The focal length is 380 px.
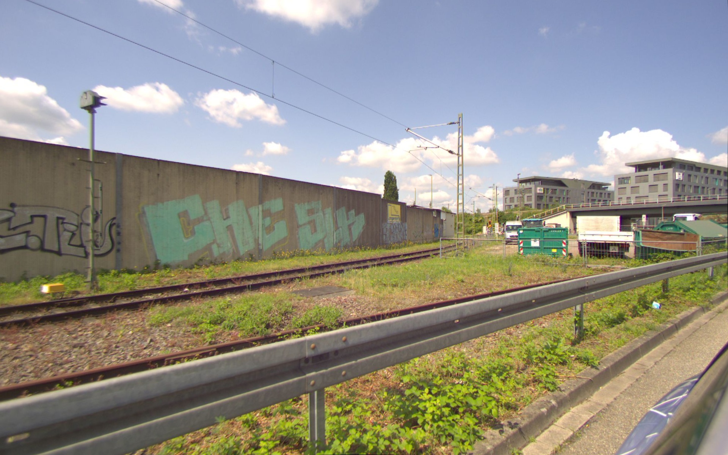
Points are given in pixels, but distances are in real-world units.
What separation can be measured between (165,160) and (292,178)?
6.61 meters

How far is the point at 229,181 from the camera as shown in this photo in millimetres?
16448

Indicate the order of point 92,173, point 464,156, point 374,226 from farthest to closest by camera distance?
point 374,226, point 464,156, point 92,173

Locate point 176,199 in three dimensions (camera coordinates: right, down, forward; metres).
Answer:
(-7.08, -0.89, 14.55)

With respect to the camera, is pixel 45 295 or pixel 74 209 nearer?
pixel 45 295

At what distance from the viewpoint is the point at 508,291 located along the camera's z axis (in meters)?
9.56

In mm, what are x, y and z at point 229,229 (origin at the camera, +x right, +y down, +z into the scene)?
(-5655, 263, 16432)

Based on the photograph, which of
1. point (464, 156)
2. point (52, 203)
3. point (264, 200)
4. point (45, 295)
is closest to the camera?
point (45, 295)

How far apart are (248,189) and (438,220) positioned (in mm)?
34927

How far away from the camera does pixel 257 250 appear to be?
17.6 meters

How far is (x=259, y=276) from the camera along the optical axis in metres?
12.7

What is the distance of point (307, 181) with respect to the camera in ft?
67.8

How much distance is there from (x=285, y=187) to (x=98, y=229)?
9871mm

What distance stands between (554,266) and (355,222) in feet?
40.8

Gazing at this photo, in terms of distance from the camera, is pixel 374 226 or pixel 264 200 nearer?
pixel 264 200

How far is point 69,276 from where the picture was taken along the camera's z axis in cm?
969

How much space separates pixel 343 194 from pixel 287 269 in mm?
10427

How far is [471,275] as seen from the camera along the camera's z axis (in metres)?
12.7

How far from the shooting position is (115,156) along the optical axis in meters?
12.8

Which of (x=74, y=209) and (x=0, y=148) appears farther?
(x=74, y=209)

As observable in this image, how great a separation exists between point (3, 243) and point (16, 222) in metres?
0.65

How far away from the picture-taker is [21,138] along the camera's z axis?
429 inches

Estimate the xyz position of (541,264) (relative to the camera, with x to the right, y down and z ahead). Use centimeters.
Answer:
(788, 173, 1629)
